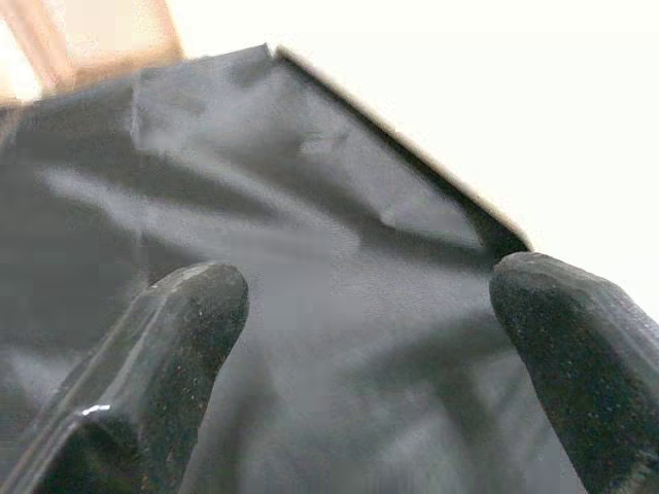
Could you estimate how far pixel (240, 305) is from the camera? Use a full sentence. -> Looking through the camera, pixel (240, 305) is about 9.5 cm away.
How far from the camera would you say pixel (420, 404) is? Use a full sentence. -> Relative to the camera, pixel (420, 404) sits at a depth of 16.2 cm.
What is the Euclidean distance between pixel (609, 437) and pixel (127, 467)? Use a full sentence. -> The estimated distance from pixel (127, 467) to pixel (609, 437) is 7.0 cm.
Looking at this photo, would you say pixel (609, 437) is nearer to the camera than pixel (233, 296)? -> Yes
